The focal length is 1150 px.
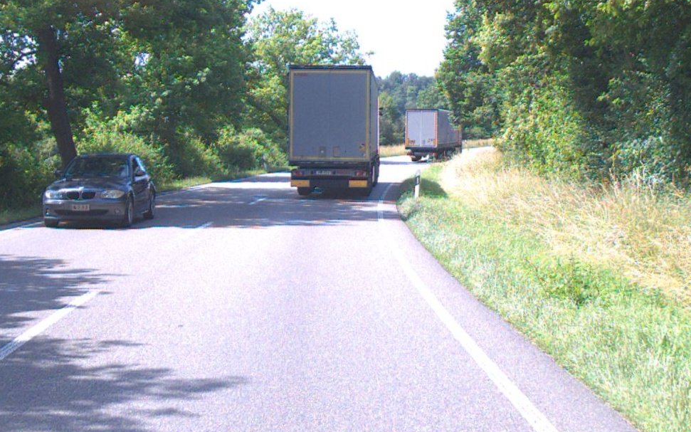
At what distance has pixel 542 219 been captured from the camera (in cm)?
2109

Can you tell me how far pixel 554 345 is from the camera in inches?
364

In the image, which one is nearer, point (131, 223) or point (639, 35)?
point (639, 35)

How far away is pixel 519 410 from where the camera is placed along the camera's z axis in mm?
7110

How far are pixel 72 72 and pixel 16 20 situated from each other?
48.1 feet

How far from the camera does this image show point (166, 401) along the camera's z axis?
7.14m

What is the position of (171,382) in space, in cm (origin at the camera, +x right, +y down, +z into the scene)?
(-116, 105, 769)

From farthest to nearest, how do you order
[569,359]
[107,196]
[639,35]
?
[107,196] → [639,35] → [569,359]

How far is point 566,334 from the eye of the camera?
945 cm

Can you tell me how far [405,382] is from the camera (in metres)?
7.75

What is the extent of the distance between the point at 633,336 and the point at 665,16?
11763mm

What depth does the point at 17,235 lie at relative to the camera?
20.7 m

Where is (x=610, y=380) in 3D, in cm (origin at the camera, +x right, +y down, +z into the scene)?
(176, 104, 777)

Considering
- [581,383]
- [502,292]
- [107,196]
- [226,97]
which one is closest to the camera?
[581,383]

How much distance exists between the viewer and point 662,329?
896 centimetres

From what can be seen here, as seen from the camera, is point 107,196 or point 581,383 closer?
point 581,383

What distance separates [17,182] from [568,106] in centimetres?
1520

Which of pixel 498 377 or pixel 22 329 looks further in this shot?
pixel 22 329

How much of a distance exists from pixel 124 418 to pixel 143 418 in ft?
0.43

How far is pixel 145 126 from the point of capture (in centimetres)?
5377

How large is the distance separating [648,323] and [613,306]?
5.91 feet

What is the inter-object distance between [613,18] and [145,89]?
121 feet

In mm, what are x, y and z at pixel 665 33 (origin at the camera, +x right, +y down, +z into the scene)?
(5543, -3007, 19961)
